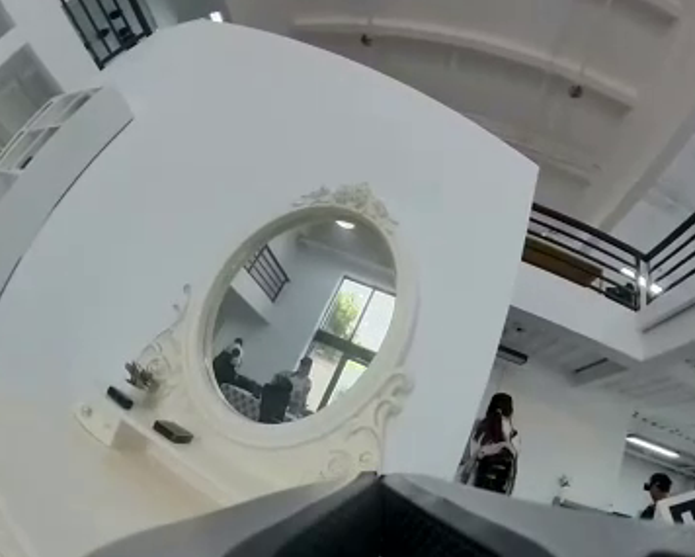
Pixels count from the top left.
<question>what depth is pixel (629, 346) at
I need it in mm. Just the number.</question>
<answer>1984</answer>
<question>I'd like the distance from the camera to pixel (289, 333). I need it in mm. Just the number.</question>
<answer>701</answer>
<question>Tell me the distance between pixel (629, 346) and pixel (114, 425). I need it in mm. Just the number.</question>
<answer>3472</answer>
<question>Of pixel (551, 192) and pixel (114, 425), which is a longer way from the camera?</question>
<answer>pixel (551, 192)</answer>
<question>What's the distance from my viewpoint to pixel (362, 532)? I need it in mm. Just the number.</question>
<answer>77</answer>
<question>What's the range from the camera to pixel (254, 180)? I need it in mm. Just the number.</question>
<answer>934</answer>
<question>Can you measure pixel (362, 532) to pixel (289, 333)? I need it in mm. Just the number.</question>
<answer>642</answer>
